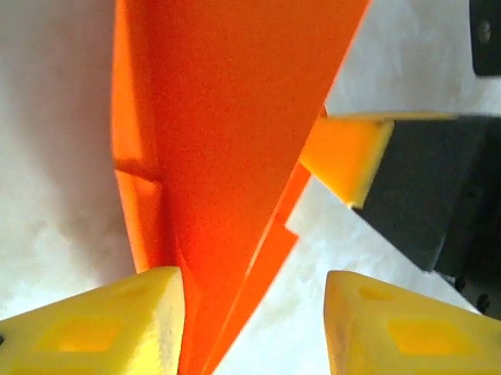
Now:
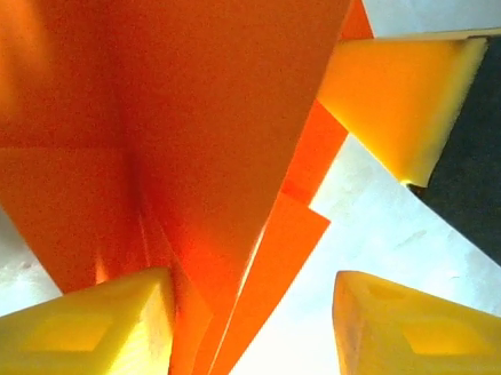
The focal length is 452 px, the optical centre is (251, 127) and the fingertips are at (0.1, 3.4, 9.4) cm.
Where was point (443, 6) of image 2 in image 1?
[366, 95]
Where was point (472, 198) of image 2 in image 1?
[389, 214]
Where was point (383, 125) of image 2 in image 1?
[335, 170]
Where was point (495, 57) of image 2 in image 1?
[399, 132]
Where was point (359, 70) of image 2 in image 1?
[322, 133]
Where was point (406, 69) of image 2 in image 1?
[349, 137]
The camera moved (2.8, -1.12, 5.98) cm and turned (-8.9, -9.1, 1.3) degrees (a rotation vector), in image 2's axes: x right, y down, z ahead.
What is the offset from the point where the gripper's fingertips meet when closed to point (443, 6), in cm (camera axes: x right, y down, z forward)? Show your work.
Match in image 1: (366, 95)
Lens distortion: small
With the camera's turn undone = (366, 95) rotated by (8.9, 9.1, -1.3) degrees = (449, 15)
Disparity in y = 15 − 6 = 9 px, too small to triangulate
Depth by eye ≈ 16.4 cm
Right of the camera = (x − centre x) × depth / focal length = (443 − 251) × 16.4 / 452 = 7.0 cm
Down from the camera = (y − centre y) × depth / focal length = (6 − 127) × 16.4 / 452 = -4.4 cm
From the fingertips = (right, down, depth) − fingertips = (7.0, -4.4, 16.4) − (0.1, 3.4, 9.4) = (6.9, -7.8, 7.0) cm
Between the fingers? no
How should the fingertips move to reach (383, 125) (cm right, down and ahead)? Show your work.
Match in image 1: (335, 170)
Lens distortion: small
With the camera's turn undone = (335, 170) rotated by (8.9, 9.1, -1.3) degrees = (412, 97)
Disparity in x = 412 − 383 = 29 px
Pixels from centre = 412 − 251 = 161 px
Depth = (focal length × move right − pixels from centre × move ahead) / disparity = (452 × 2.8 − 161 × 5.98) / 29 = (1265.6 − 962.78) / 29 = 302.82 / 29 = 10.4 cm
Right of the camera = (x − centre x) × depth / focal length = (383 − 251) × 10.4 / 452 = 3.0 cm
Down from the camera = (y − centre y) × depth / focal length = (125 − 127) × 10.4 / 452 = 0.0 cm
From the fingertips = (right, down, depth) − fingertips = (3.0, 0.0, 10.4) − (0.1, 3.4, 9.4) = (2.9, -3.4, 1.0) cm
Between the fingers? no
